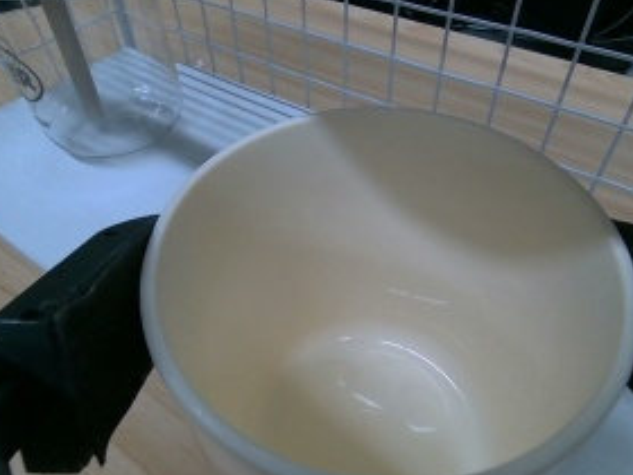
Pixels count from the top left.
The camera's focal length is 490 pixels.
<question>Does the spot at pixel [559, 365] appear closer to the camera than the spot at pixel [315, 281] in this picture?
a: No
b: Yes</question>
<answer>b</answer>
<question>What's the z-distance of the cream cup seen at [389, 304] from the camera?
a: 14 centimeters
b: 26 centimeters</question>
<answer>a</answer>
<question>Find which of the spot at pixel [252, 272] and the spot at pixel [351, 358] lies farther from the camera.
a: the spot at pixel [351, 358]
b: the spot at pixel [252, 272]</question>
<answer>a</answer>
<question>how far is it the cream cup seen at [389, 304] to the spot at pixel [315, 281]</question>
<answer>2 centimeters</answer>
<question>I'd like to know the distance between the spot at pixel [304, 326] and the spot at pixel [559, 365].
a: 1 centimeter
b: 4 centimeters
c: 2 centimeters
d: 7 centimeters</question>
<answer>d</answer>
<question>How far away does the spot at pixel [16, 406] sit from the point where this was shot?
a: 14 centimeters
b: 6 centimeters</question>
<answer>b</answer>
